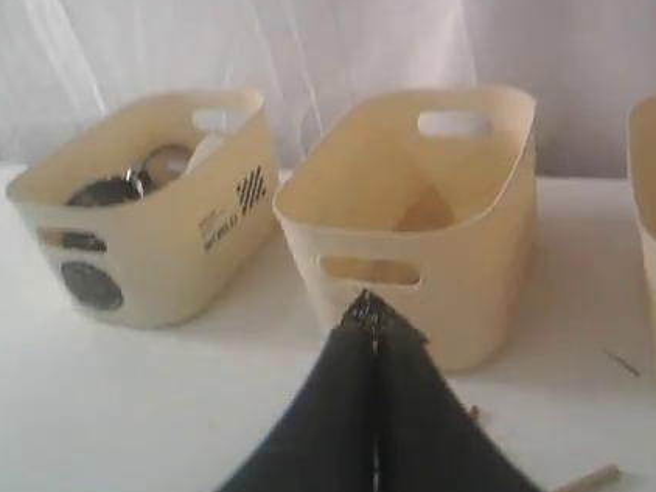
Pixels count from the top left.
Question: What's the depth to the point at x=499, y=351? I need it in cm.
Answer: 61.3 cm

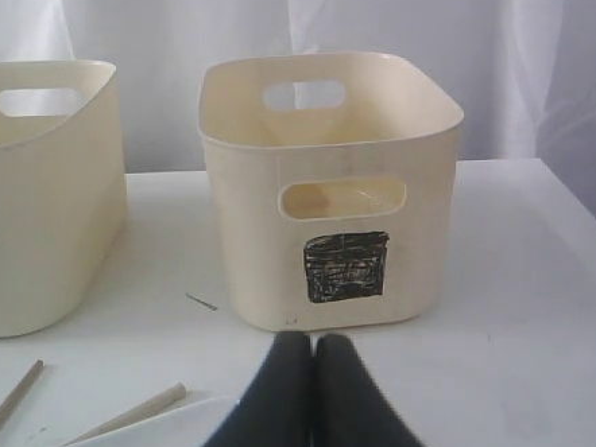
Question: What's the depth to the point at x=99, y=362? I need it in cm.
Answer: 44.7 cm

